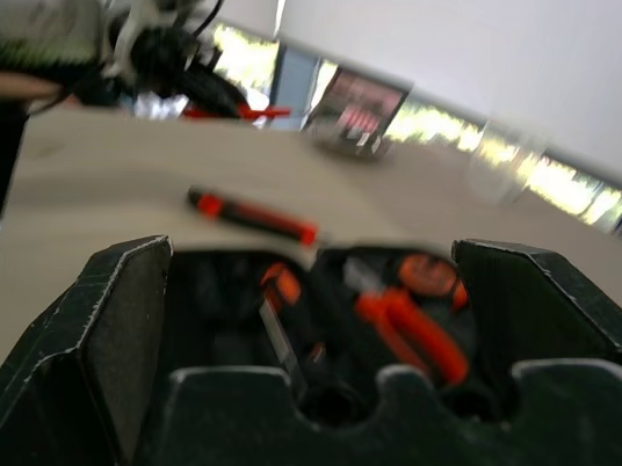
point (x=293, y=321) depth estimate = 30.2 cm
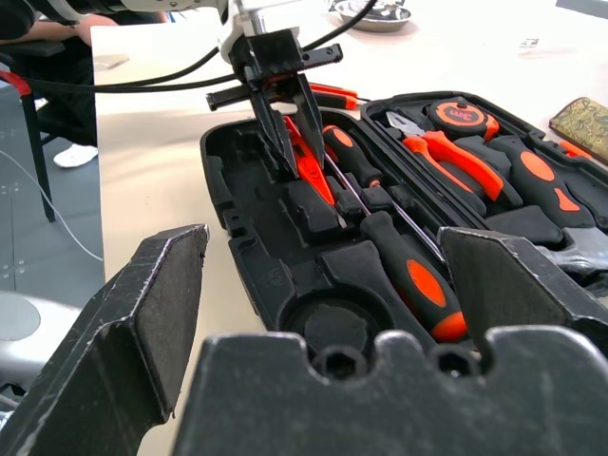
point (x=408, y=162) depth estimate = 28.7 cm
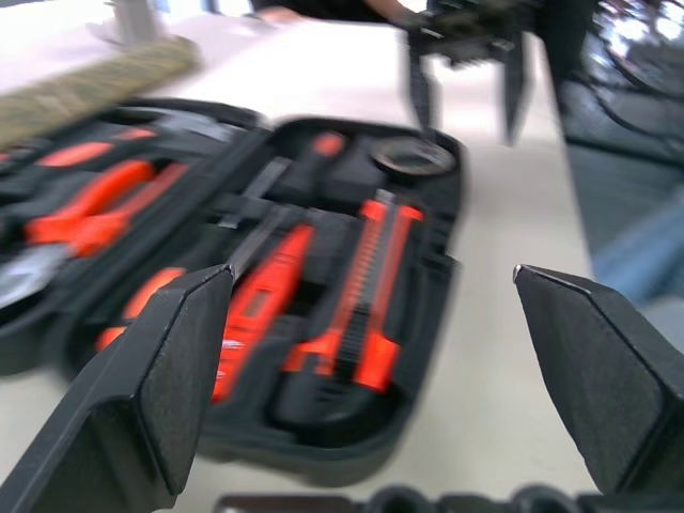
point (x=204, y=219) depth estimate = 23.0 cm
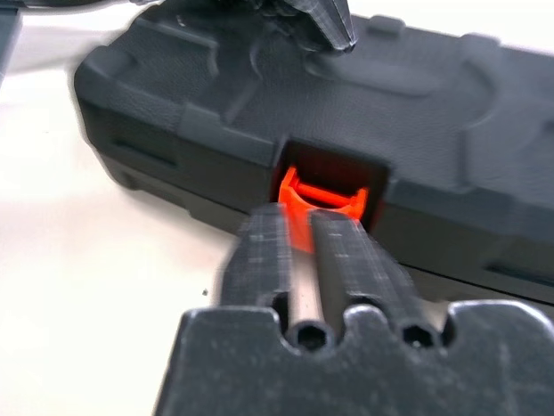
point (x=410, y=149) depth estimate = 11.5 cm
